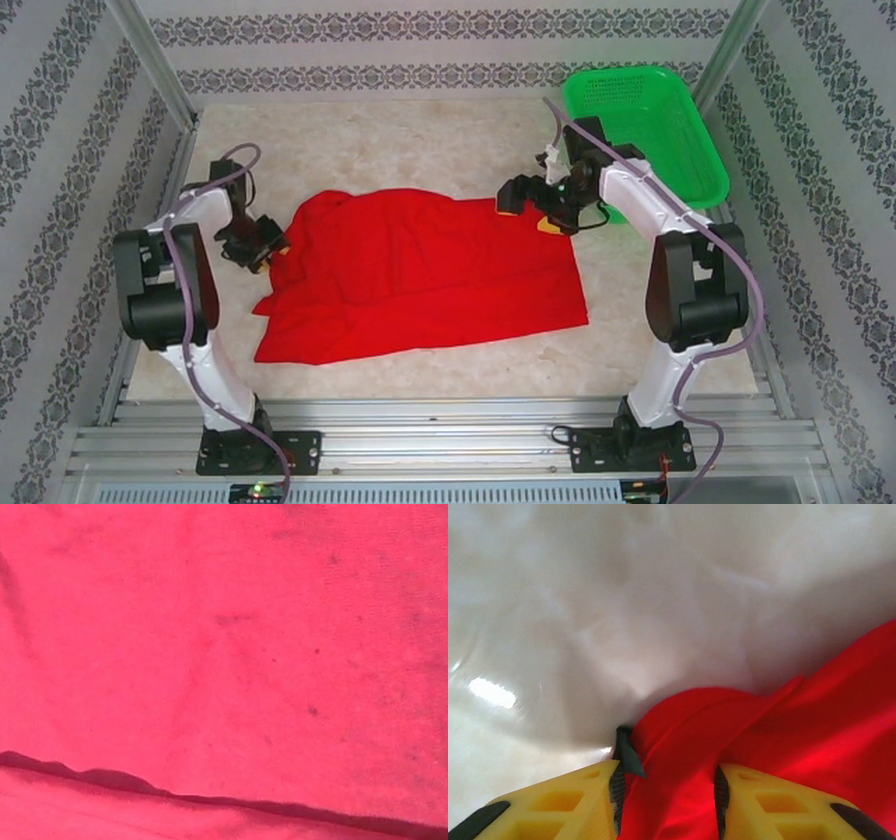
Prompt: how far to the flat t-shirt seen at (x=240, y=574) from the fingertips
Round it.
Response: 0.12 meters

